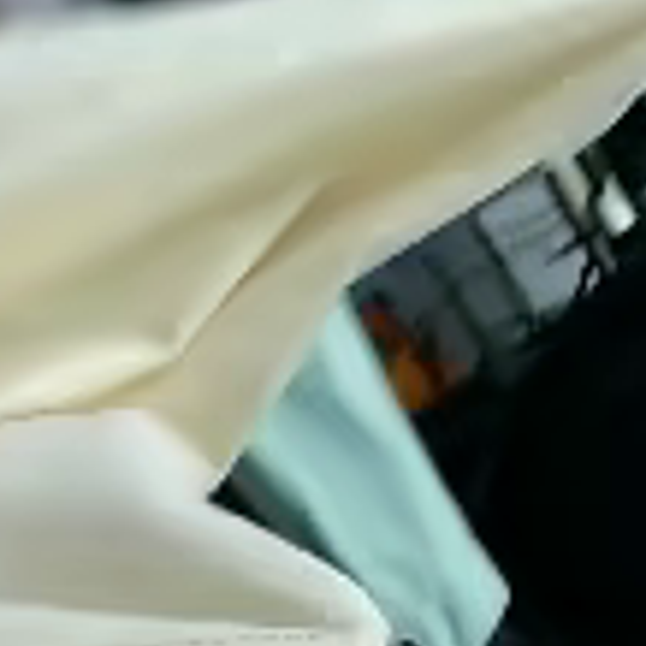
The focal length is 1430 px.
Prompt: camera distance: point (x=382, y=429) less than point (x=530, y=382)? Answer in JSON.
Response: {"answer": true}

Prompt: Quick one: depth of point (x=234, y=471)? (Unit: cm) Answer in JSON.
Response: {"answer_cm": 96.7}

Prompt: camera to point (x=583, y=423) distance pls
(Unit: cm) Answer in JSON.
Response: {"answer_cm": 180.2}

